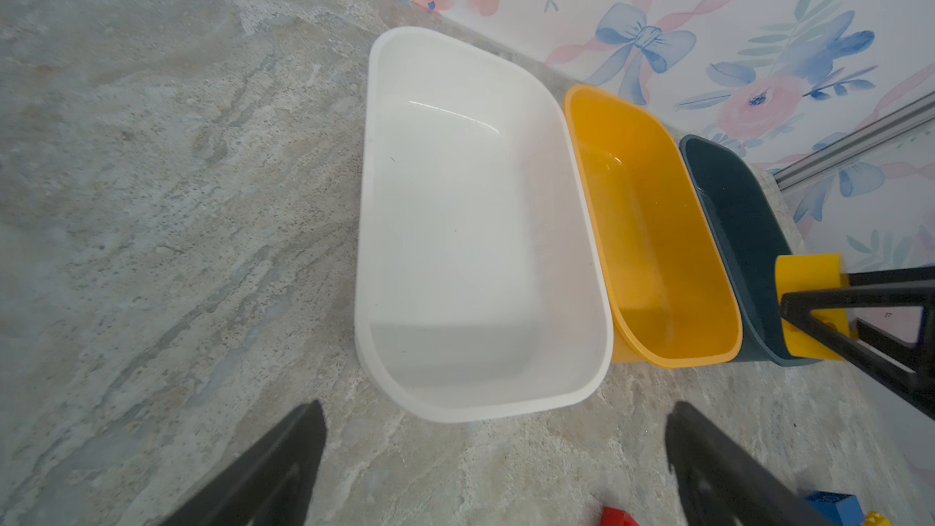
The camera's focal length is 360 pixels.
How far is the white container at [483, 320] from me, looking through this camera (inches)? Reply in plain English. 10.3 inches or so.
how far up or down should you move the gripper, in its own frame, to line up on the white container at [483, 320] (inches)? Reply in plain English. Move the gripper 3.7 inches down.
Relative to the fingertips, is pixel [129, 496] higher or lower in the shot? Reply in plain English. In the shot, pixel [129, 496] appears lower than the fingertips.
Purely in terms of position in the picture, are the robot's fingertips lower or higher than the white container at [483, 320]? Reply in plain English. In the picture, the robot's fingertips appear lower than the white container at [483, 320].
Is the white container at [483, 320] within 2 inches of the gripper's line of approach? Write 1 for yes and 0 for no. 0
